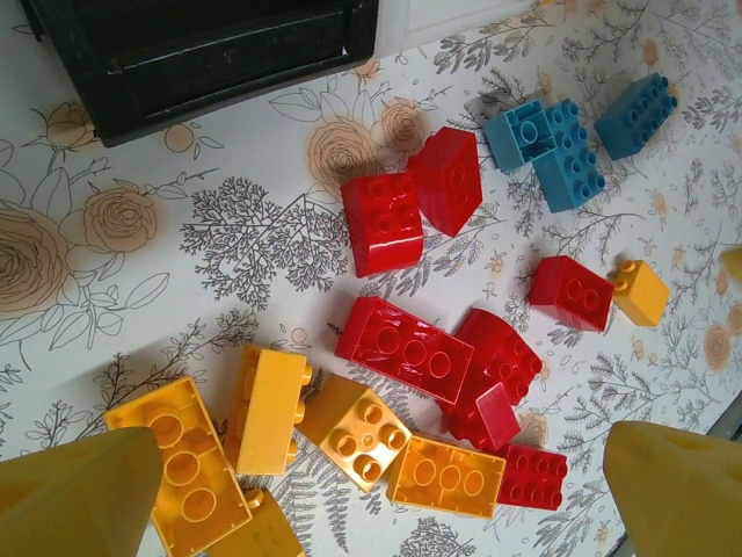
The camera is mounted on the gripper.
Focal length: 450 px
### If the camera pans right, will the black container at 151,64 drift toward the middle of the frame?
No.

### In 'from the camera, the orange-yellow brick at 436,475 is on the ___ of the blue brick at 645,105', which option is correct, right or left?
Left.

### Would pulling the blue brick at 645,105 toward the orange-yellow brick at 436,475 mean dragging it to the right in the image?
No.

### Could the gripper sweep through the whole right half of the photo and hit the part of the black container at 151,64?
No.

